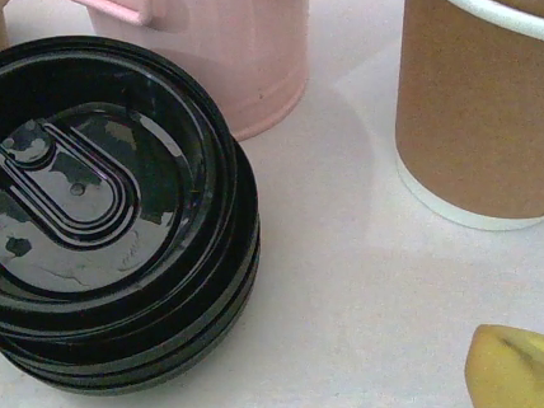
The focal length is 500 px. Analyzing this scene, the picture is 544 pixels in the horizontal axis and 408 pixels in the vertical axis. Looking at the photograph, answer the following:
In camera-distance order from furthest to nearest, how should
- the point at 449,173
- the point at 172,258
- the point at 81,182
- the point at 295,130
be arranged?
the point at 295,130 → the point at 449,173 → the point at 81,182 → the point at 172,258

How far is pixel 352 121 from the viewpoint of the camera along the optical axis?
216 mm

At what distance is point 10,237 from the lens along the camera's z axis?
0.450 feet

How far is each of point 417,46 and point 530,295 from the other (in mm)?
88

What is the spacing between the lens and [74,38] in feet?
0.48

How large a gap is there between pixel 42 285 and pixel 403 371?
0.11 m

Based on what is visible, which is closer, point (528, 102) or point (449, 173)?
point (528, 102)

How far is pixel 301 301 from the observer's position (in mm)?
171

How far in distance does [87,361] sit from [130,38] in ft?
0.34

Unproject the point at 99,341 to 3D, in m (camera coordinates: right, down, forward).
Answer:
(-0.041, 0.033, 0.118)

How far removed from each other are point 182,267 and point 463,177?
0.327 ft

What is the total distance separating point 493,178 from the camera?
0.16m

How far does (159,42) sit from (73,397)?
0.385 feet

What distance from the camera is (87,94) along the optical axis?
6.05 inches

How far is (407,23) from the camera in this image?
0.15m

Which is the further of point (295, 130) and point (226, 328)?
point (295, 130)

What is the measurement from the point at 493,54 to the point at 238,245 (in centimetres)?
7.9

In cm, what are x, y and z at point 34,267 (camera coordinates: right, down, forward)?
(-6.6, 1.8, 13.5)

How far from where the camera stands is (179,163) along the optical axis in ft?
0.51

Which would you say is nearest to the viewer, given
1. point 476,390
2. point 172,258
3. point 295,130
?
point 476,390

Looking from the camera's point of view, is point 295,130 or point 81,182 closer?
point 81,182

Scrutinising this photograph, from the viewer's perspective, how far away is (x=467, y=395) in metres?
0.15

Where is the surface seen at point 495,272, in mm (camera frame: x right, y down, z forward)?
(73, 22, 176)
